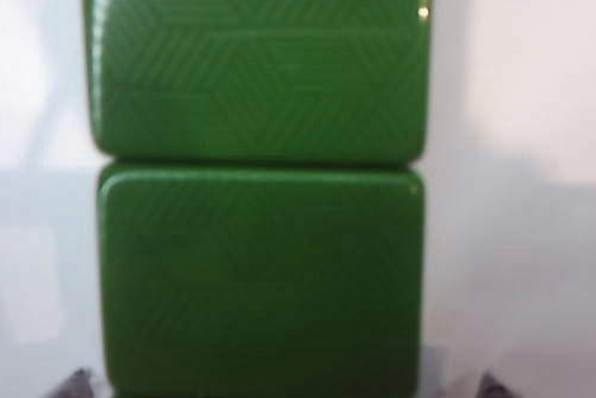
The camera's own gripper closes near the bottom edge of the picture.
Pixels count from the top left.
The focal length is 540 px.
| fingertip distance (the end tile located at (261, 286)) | 0.033 m |
